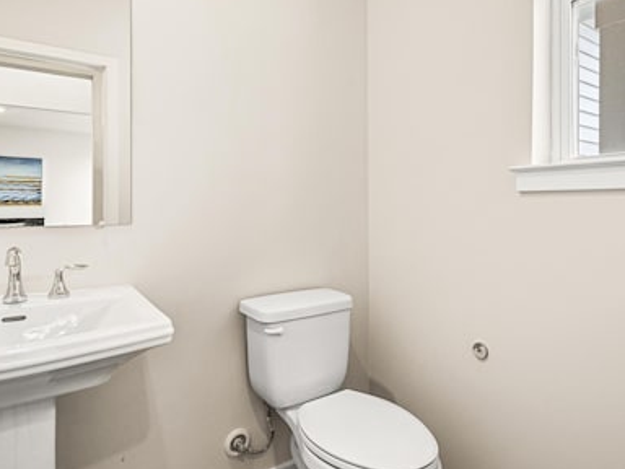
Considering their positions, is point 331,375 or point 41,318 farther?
point 331,375

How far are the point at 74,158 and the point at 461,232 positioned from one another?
1.33m

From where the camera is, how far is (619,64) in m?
1.26

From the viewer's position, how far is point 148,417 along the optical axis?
60.6 inches

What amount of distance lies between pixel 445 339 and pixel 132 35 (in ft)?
5.05

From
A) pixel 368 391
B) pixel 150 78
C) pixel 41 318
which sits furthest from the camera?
pixel 368 391

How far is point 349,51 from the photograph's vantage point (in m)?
1.88

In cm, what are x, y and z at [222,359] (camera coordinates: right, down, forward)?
(-33, 45, 168)

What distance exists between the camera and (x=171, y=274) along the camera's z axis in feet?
5.05

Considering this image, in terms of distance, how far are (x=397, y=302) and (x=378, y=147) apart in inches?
26.5

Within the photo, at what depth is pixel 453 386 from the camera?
5.49 ft

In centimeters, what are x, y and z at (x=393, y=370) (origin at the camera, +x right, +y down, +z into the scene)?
(35, 57, 193)

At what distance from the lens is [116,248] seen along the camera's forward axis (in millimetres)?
1441

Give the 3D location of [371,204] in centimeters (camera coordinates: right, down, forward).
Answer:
(27, -14, 199)

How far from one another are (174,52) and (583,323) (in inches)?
60.8

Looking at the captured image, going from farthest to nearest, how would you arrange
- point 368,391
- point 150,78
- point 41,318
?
point 368,391, point 150,78, point 41,318

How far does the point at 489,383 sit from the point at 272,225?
957 mm

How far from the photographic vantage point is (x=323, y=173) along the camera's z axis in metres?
1.86

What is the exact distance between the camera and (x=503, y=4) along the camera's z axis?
139 centimetres

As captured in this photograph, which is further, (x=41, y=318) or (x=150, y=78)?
(x=150, y=78)

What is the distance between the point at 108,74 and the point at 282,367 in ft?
3.74

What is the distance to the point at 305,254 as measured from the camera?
1.84 metres
